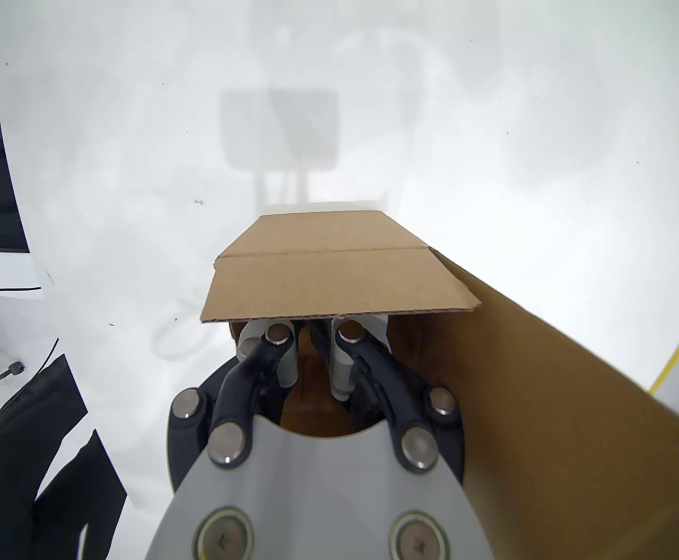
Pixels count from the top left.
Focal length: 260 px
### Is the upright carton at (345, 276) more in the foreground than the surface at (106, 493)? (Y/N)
Y

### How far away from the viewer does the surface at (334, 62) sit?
0.137m

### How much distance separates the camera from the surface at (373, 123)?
0.150m

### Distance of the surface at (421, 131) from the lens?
0.152m

